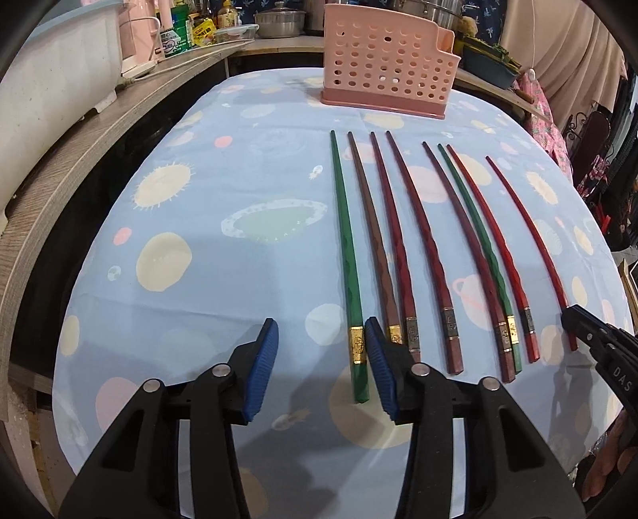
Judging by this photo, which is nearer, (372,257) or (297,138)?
(372,257)

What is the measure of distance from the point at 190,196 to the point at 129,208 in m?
0.068

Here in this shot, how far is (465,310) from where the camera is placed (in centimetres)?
13.2

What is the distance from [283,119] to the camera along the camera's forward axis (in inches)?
9.76

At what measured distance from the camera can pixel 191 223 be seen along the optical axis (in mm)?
162

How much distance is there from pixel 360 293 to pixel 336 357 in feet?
0.129

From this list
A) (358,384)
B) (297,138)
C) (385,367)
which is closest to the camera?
(385,367)

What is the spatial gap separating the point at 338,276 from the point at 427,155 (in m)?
0.171

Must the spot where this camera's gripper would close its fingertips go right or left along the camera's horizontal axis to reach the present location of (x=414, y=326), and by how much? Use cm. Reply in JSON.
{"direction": "right", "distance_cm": 5.3}

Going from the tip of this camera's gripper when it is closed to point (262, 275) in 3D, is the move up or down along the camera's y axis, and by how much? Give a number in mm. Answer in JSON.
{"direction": "up", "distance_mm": 25}

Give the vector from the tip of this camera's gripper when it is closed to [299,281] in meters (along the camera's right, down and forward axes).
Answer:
(-0.011, -0.022, 0.010)

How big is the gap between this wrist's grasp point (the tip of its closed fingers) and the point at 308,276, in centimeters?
2.8

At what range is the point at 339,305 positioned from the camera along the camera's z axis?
0.133 meters

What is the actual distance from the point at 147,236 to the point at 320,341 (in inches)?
5.91

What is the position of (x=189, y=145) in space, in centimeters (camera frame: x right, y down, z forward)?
(-14.4, -12.5, 22.2)

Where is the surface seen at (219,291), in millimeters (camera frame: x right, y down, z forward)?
(-59, 19, 135)

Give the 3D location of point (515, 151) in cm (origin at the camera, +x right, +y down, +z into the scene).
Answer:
(30.4, -16.5, 26.2)

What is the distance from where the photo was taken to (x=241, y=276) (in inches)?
5.55

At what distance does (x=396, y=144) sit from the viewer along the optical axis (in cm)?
22.5

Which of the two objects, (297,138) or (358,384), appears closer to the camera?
(358,384)

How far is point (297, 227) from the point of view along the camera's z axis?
0.531ft

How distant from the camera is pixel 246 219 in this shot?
16.5cm

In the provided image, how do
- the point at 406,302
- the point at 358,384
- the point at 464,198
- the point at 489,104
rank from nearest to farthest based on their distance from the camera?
the point at 358,384 < the point at 406,302 < the point at 464,198 < the point at 489,104

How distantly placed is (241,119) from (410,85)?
0.220m

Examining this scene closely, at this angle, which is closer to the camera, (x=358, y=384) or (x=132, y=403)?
(x=132, y=403)

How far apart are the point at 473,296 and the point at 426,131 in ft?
0.693

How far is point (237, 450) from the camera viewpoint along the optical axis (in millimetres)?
88
